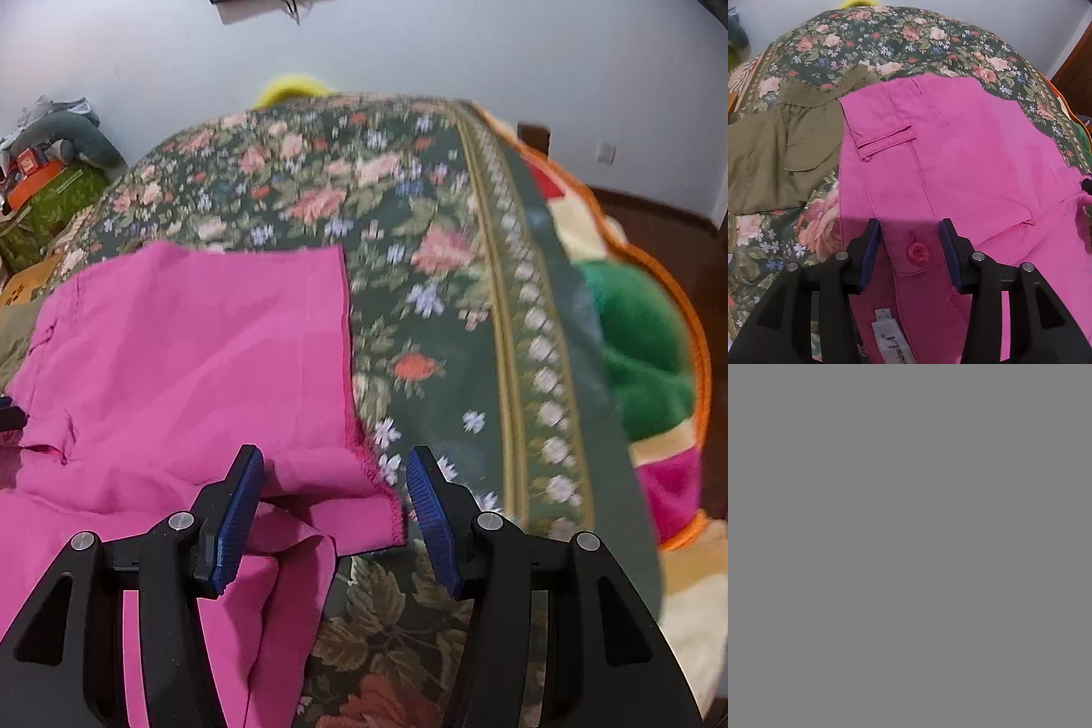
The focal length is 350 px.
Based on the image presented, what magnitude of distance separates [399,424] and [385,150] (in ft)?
1.05

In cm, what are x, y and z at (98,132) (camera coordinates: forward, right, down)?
(90.6, -111.9, -104.0)

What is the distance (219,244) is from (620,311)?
31.2 cm

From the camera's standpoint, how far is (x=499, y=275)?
19.6 cm

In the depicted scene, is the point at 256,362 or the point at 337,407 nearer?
the point at 337,407

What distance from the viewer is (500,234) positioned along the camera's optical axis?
224mm

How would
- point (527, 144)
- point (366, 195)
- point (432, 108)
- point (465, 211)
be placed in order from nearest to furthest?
point (465, 211)
point (366, 195)
point (432, 108)
point (527, 144)

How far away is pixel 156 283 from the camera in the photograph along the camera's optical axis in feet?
0.72

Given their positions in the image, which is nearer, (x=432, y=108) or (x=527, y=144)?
(x=432, y=108)

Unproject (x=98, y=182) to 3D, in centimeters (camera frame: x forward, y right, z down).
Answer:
(110.0, -122.2, -88.2)

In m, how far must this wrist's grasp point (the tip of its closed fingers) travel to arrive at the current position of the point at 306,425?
0.03

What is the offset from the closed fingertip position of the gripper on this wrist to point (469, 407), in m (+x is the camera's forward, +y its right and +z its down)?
(0.021, 0.058, -0.021)

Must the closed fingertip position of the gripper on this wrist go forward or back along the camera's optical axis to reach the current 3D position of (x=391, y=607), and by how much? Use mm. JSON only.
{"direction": "back", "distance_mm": 27}

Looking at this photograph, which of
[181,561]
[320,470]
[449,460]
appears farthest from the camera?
[449,460]

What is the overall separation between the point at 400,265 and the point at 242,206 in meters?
0.20

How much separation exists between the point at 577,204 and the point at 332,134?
0.32m

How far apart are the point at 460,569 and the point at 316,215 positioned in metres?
0.32

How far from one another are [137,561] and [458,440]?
0.408 ft

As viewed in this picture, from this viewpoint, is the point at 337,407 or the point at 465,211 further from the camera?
the point at 465,211

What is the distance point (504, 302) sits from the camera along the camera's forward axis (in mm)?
182

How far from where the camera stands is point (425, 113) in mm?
333

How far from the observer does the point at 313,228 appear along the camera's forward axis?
11.90 inches

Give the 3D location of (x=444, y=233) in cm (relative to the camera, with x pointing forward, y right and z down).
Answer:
(24.6, 6.2, -9.9)

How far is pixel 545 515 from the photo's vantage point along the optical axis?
0.354ft

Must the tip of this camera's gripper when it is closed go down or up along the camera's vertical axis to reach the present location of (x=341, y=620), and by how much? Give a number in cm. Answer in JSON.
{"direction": "down", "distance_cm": 5.4}

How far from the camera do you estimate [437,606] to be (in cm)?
9.6

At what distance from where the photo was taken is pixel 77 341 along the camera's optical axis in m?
0.20
